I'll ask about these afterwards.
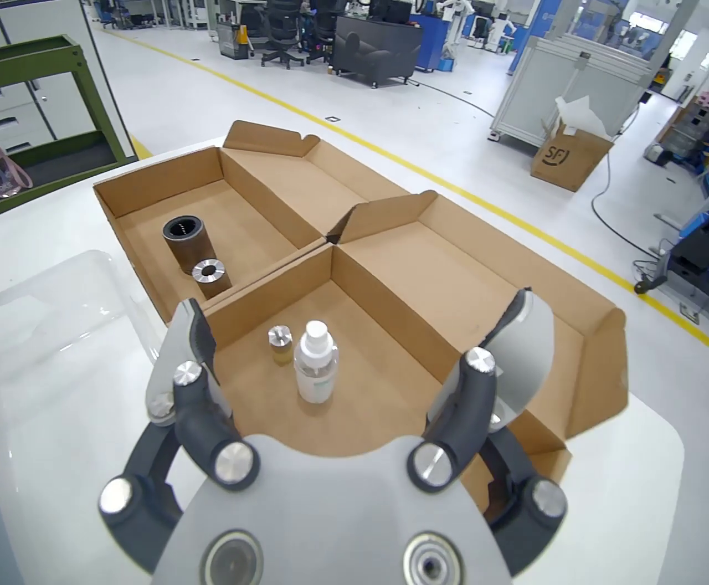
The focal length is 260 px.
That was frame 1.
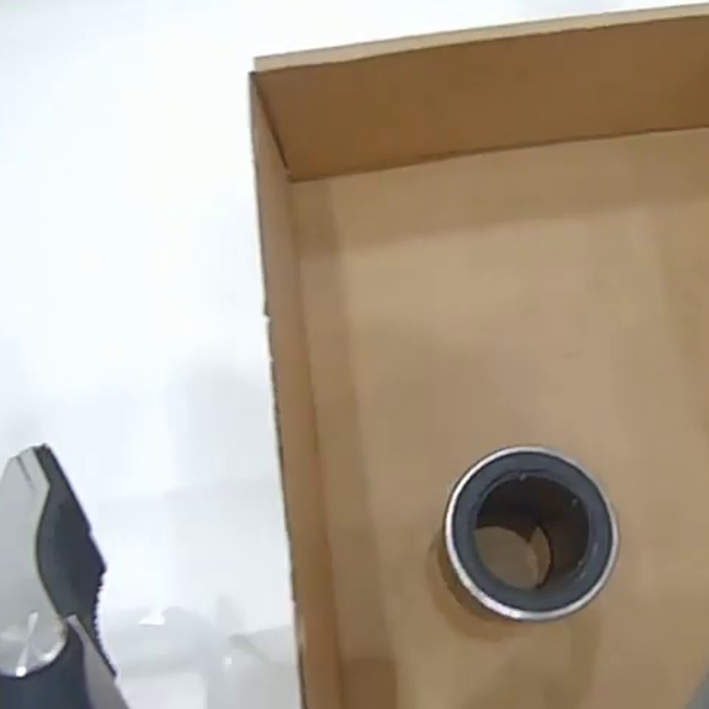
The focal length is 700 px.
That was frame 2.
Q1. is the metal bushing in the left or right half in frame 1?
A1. left

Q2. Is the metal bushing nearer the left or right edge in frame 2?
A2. right

